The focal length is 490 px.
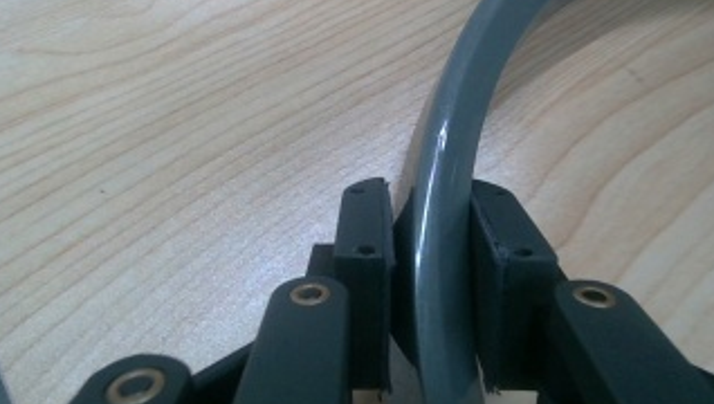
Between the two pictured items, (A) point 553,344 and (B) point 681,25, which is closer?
(A) point 553,344

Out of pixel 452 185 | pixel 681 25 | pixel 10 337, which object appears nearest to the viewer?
pixel 452 185

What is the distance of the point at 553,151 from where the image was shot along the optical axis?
13.7 centimetres

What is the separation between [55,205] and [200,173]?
0.116 ft

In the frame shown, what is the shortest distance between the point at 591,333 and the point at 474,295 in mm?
24

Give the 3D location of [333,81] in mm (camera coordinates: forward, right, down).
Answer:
(142, -7, -35)

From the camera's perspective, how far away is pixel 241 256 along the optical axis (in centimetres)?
12.0

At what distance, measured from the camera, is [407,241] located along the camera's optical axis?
0.086 metres

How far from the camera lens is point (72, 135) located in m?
0.131

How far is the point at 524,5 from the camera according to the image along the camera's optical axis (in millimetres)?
108

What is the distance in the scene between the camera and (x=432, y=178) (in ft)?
0.285

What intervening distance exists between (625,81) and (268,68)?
110mm

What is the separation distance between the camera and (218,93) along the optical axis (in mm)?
138

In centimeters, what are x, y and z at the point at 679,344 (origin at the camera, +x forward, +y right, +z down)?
(11.7, 8.0, 3.5)

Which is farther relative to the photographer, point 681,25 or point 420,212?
point 681,25

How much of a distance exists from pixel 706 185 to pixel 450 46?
3.35 inches

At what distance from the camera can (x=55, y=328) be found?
11.1 centimetres

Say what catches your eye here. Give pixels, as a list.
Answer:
- grey ring (443, 256)
